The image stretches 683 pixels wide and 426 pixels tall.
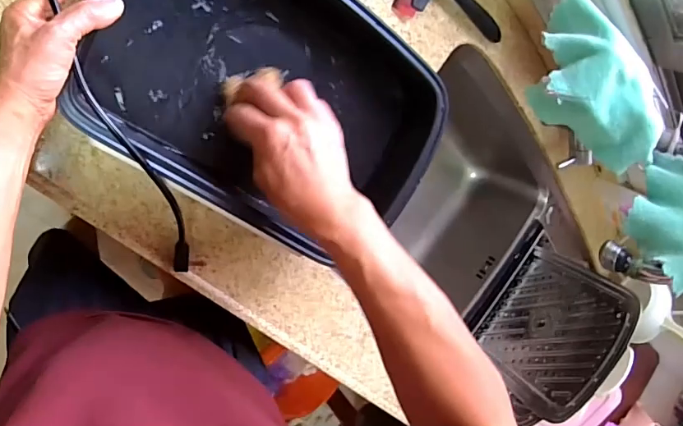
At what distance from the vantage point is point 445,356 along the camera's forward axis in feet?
1.19

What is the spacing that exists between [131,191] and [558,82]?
1.587 feet

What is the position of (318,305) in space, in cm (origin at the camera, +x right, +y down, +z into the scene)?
(-2.9, 11.8, 65.0)

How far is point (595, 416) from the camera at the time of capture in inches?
33.54

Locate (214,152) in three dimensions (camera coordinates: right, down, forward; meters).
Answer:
(-0.119, -0.059, 0.472)

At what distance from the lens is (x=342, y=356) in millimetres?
699

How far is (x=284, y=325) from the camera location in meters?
0.64

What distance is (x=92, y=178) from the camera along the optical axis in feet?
1.55

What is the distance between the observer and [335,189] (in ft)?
1.36

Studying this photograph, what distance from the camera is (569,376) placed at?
0.67m

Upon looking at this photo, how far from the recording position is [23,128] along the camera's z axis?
0.998 feet

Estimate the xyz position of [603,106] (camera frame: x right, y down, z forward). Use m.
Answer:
(0.308, -0.123, 0.513)

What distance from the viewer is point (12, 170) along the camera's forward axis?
11.69 inches
